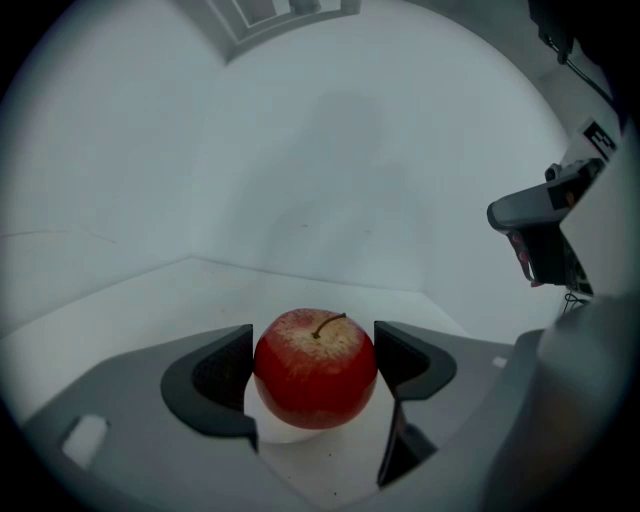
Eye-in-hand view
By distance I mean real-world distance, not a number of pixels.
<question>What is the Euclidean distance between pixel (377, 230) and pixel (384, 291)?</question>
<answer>I get 18.0 cm.</answer>
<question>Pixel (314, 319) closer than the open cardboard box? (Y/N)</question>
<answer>There isn't an open cardboard box in this view.</answer>
